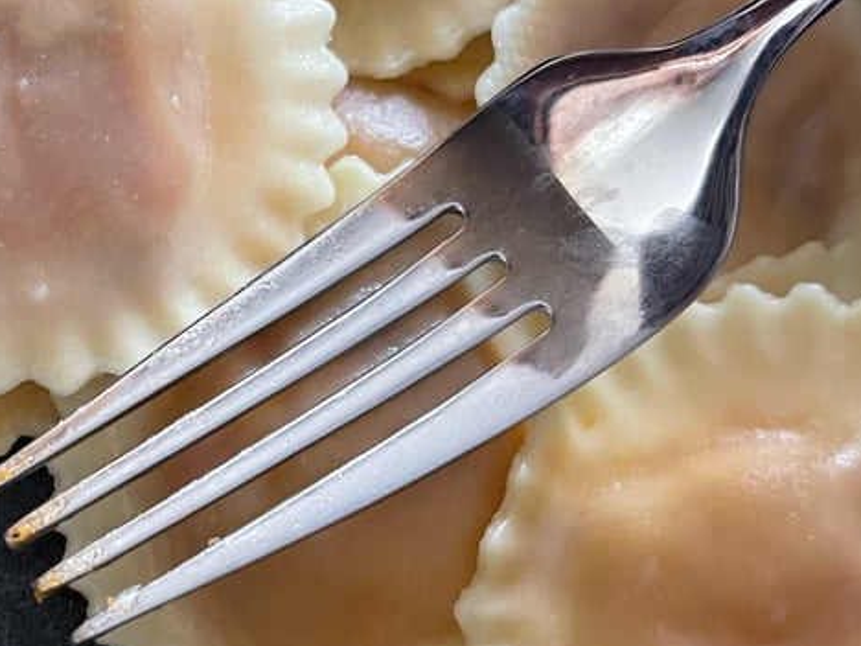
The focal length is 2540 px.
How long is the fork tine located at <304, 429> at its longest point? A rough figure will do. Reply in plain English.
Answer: It measures roughly 51 millimeters.
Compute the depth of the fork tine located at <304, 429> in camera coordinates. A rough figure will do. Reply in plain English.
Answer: That's 224 millimeters.
